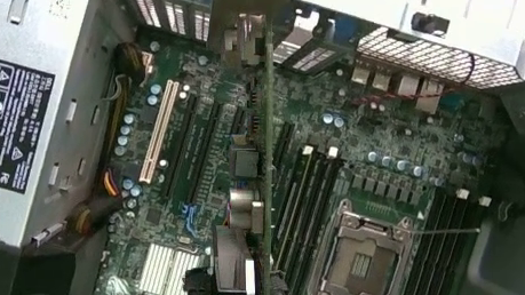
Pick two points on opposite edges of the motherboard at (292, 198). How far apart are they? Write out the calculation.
Physical size ≈ 30.2 cm
Edge pixels: (110, 175), (462, 221)
Size in the image = √((462 − 110)² + (221 − 175)²) = 355 px
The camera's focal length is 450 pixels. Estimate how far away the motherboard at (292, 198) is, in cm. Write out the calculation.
Depth = focal length × physical size / size in the image = 450 × 30.2 / 355 = 38.3 cm
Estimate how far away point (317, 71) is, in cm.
36.0
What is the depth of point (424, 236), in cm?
38.4
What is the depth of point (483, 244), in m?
0.384
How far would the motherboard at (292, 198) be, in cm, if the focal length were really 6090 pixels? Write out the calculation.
Depth = focal length × physical size / size in the image = 6090 × 30.2 / 355 = 518.1 cm
